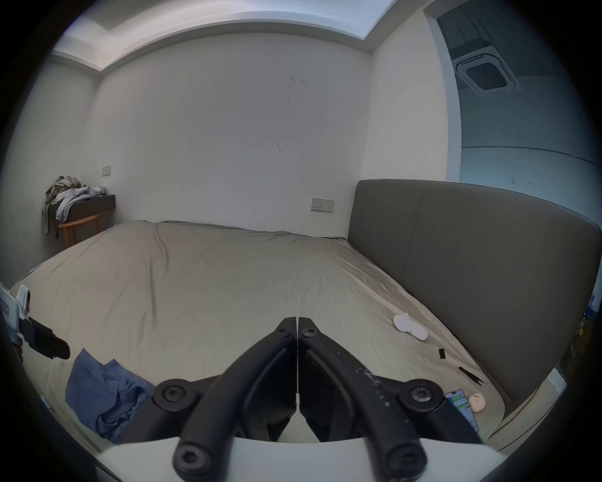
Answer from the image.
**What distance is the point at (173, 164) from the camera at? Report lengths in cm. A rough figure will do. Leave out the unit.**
110

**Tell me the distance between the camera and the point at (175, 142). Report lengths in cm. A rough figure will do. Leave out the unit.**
105

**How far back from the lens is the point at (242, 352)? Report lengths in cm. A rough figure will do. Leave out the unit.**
35

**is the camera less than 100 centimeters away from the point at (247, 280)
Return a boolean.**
true

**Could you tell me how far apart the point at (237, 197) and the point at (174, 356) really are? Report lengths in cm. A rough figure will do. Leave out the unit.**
117

